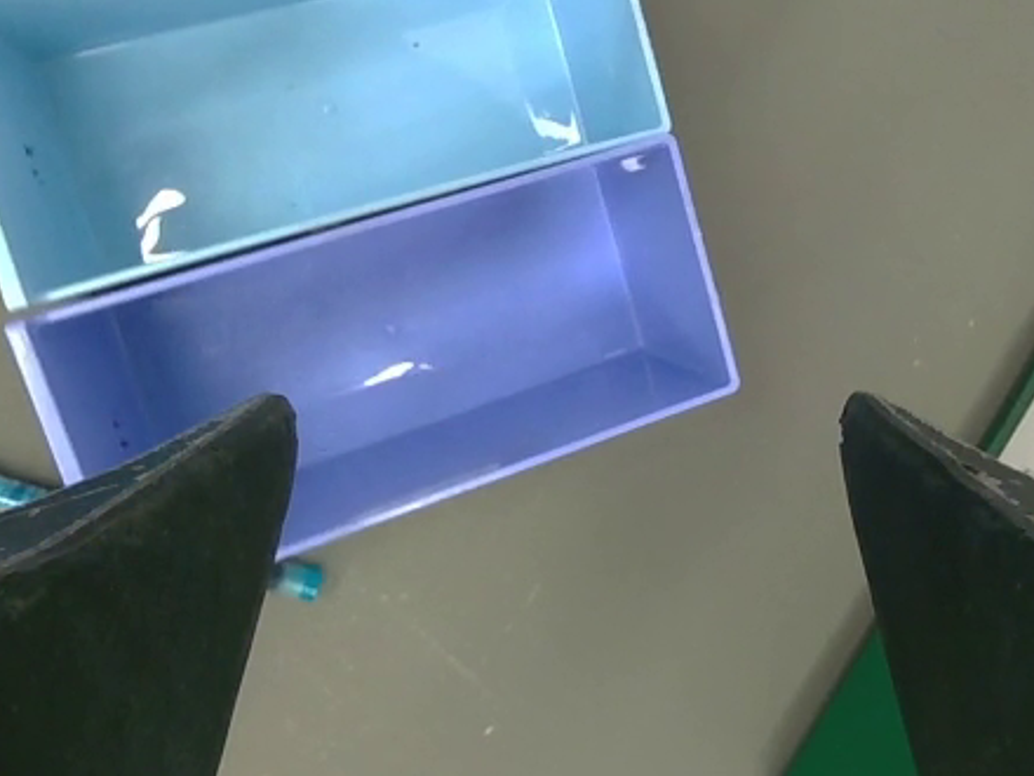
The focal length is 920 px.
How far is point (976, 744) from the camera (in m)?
0.100
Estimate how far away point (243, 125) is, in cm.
28.7
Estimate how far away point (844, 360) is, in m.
0.346
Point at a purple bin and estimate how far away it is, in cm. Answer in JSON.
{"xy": [461, 339], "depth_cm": 30.6}
